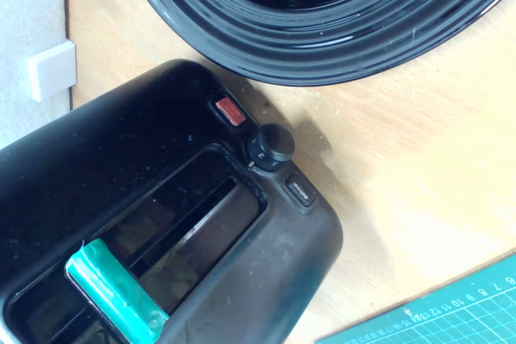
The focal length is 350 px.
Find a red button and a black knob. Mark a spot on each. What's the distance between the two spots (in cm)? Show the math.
Red button: at (226, 105), depth: about 28.7 cm
Black knob: at (270, 147), depth: about 26.6 cm
Gap in the image plane: about 4.9 cm
Depth gap = 28.7 - 26.6 = 2.1 cm
Straight-line distance = sqrt(gap in the image plane^2 + depth gap^2) = sqrt(4.9^2 + 2.1^2) = 5.3 cm
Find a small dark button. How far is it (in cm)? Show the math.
Pixel: (300, 188)
Edges: (289, 176), (313, 201)
Apparent span = sqrt((313 - 289)^2 + (201 - 176)^2) = 35 px
Actual span: about 2.9 cm
Depth = focal length * actual span / apparent span = 350 * 2.9 / 35 = 29.0 cm
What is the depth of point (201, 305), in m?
0.207
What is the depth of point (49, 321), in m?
0.170
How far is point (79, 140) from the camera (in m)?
0.219
